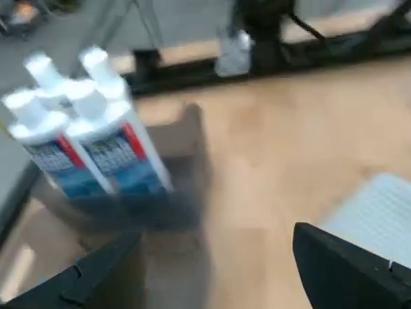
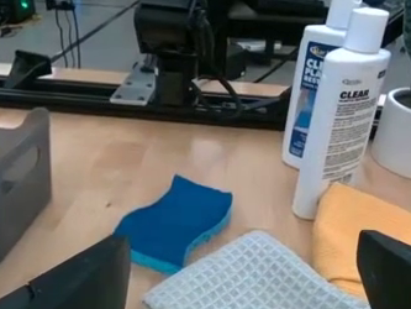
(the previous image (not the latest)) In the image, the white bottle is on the left.
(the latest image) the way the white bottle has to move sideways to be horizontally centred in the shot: left.
